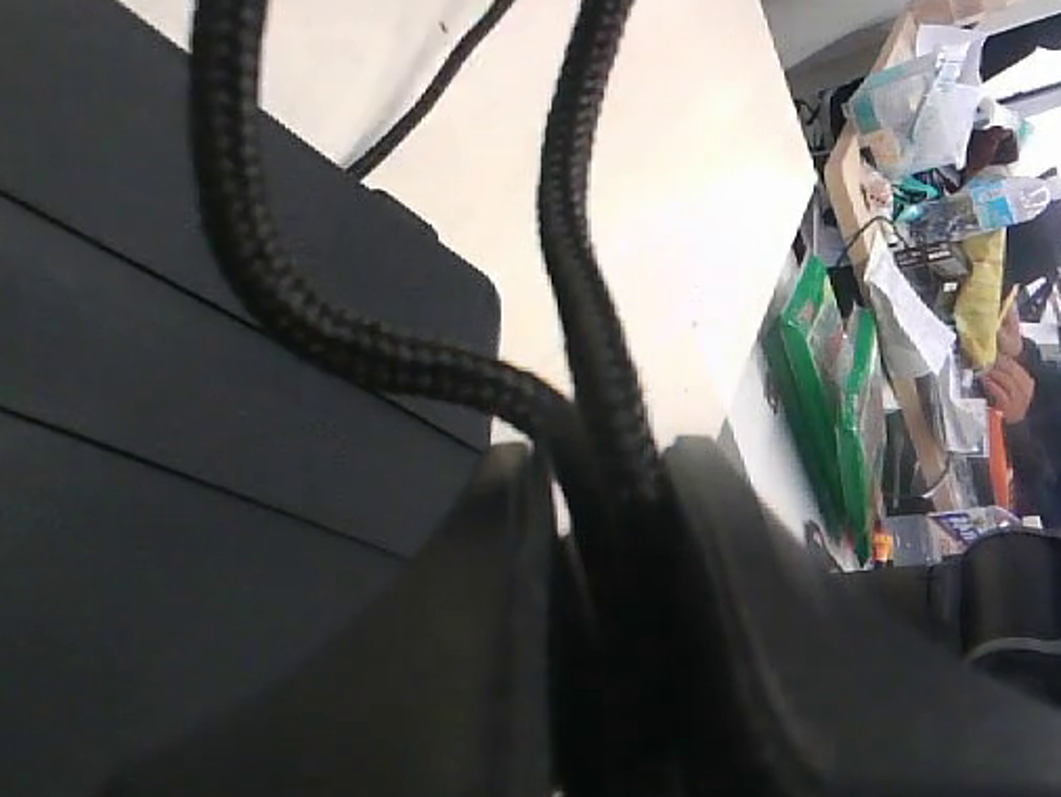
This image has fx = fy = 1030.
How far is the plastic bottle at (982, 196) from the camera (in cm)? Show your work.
Physical size ≈ 7.8 cm
Edges: (977, 179), (992, 229)
Apparent size = sqrt((992 - 977)^2 + (229 - 179)^2) = 52 px
Depth = focal length * physical size / apparent size = 1030 * 7.8 / 52 = 154.5 cm
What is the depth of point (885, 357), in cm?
128.2
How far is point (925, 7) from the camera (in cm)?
233.8
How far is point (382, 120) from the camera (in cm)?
40.2
